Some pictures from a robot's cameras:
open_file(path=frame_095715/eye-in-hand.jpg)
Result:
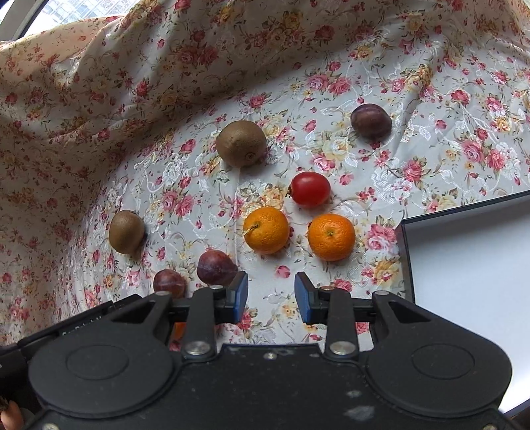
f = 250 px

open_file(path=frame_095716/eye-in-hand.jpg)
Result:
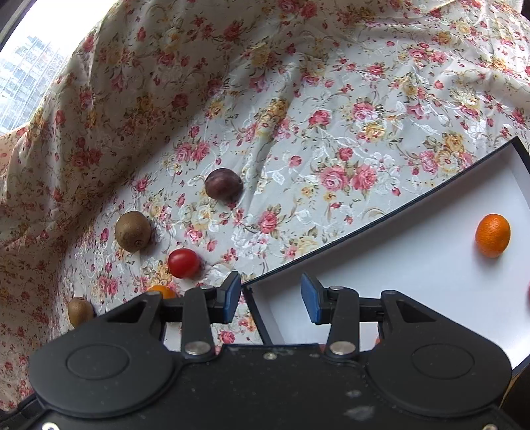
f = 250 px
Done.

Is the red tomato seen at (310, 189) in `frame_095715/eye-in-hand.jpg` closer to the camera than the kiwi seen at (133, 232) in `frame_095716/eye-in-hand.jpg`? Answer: yes
